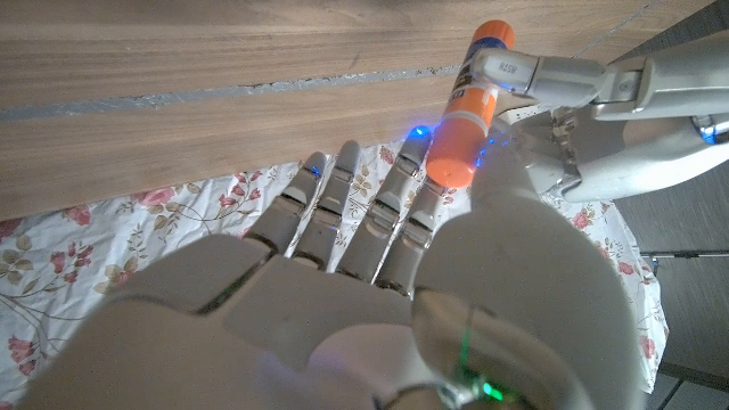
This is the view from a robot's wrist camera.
Q: So is the spot at pixel 247,113 further from the camera than 50 cm, would you say? Return a boolean.
A: false
Q: So is the spot at pixel 312,66 further from the camera than 16 cm, would you say? Return a boolean.
A: true
Q: So is the spot at pixel 82,119 further from the camera than 50 cm, would you say? Return a boolean.
A: false
Q: So is the spot at pixel 293,131 further from the camera than 19 cm, would you say? Return a boolean.
A: true
Q: So is the spot at pixel 128,261 further from the camera than 80 cm, would you say? Return a boolean.
A: false
